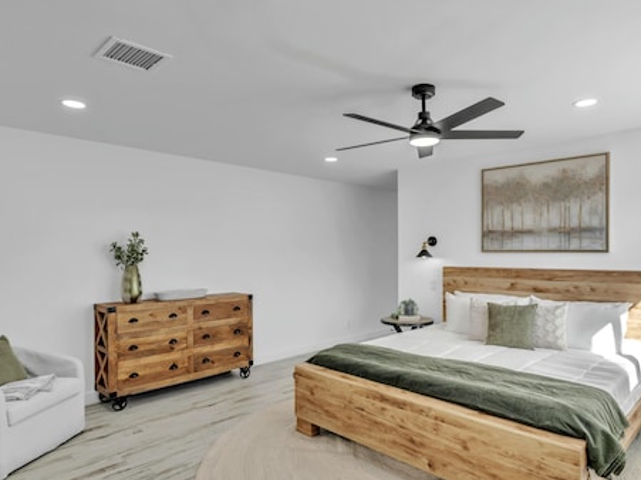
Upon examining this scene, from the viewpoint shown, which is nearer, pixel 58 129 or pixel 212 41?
pixel 212 41

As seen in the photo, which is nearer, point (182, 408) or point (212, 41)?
point (212, 41)

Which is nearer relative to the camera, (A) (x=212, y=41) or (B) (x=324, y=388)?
(A) (x=212, y=41)

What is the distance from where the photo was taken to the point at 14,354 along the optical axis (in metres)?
3.51

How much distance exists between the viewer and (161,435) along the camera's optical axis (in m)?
3.42

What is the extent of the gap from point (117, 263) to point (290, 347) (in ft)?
8.28

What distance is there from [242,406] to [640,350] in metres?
3.47

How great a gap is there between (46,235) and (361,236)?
4.25m

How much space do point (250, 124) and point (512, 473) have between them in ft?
10.0

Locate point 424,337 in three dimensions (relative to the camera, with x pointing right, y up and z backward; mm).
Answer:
(984, -921, -3989)

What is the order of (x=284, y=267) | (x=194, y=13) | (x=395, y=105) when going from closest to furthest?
(x=194, y=13) → (x=395, y=105) → (x=284, y=267)

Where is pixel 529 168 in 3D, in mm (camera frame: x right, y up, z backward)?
(2152, 734, -4328)

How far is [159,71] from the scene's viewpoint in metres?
2.61

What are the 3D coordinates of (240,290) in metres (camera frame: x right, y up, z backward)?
(-0.98, -0.64, -5.43)

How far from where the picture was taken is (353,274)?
681 centimetres

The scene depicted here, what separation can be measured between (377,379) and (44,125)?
346cm

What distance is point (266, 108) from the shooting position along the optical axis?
10.6ft

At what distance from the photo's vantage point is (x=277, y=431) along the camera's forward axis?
3.41 meters

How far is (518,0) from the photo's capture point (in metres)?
1.81

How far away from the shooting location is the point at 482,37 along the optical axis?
2134mm

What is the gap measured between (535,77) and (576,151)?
1.84 metres

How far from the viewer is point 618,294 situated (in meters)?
3.73

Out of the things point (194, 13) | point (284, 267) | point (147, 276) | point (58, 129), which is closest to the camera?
point (194, 13)
